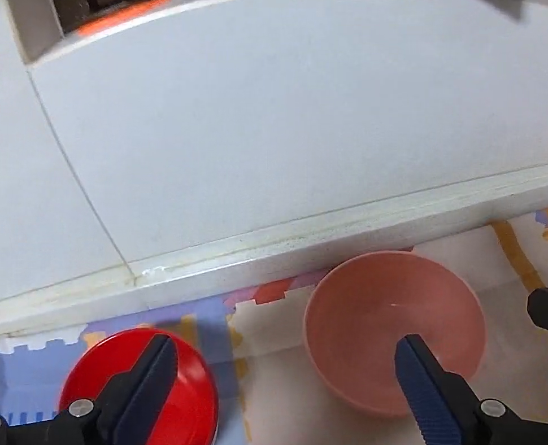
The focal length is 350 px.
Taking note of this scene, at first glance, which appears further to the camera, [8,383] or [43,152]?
[8,383]

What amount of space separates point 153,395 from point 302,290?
0.680ft

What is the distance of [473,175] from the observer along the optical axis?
0.946 feet

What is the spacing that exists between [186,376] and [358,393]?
0.116m

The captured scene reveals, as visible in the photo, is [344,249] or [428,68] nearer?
[428,68]

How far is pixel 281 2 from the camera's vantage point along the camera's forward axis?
0.173 m

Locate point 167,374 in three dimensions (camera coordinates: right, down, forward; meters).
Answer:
(-0.034, 0.047, 0.098)

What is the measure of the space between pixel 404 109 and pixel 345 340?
0.174 m

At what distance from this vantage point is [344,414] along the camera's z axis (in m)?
0.211

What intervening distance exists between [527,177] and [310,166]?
247 millimetres

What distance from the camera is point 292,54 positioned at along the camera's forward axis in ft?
0.640

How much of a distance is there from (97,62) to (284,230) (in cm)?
19.0

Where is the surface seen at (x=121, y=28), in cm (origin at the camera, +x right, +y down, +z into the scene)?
(-8.8, -11.3, 16.3)

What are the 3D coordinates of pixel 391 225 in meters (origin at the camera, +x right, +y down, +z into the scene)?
(0.102, 0.001, 0.289)

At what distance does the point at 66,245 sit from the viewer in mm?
248

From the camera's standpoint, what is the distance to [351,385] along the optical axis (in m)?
0.213

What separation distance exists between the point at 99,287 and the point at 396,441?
0.886ft

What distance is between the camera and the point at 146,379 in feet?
0.278

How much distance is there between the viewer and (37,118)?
180mm

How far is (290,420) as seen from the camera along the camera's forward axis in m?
0.214

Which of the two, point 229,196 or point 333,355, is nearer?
point 333,355
